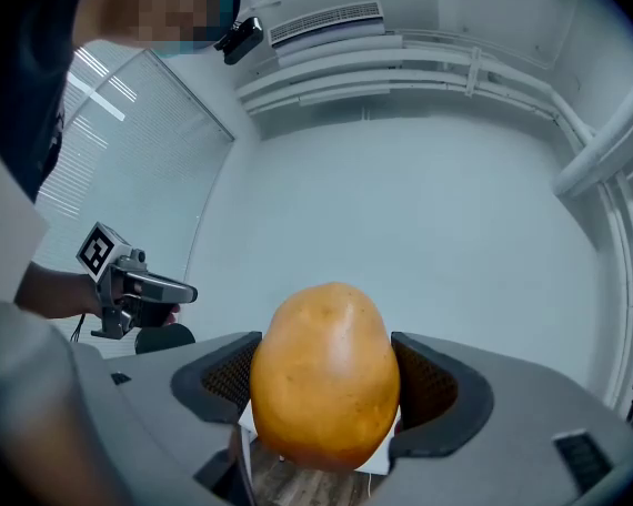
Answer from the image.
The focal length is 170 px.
<question>Along the camera's depth axis, how much farther is the point at (192, 211) than the point at (425, 204)? Measure in inches.</question>
<answer>I'd say 6.0 inches.</answer>
<question>Along the camera's depth axis, how much farther is the point at (247, 283) than the point at (414, 225)? Measure in inches.</question>
<answer>I'd say 10.6 inches.</answer>
<question>Could you tell me how far apart the point at (192, 211) and the point at (425, 204) really are? Measure in inches.</question>
<answer>Roughly 64.7 inches.</answer>
<question>i need the depth for the point at (280, 235)
Measure in inches.</question>
<answer>Approximately 48.2 inches.</answer>
<question>Is the point at (279, 253) more than 86 inches from where the picture was taken?</question>
<answer>No</answer>
